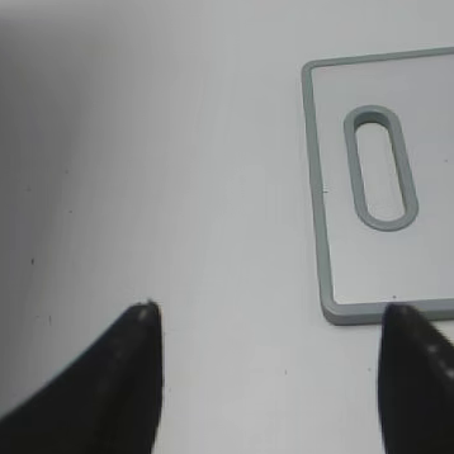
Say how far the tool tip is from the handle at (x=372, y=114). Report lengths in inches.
13.8 inches.
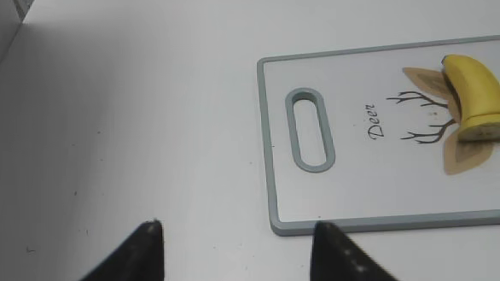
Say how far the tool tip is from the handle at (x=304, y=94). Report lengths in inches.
13.8 inches.
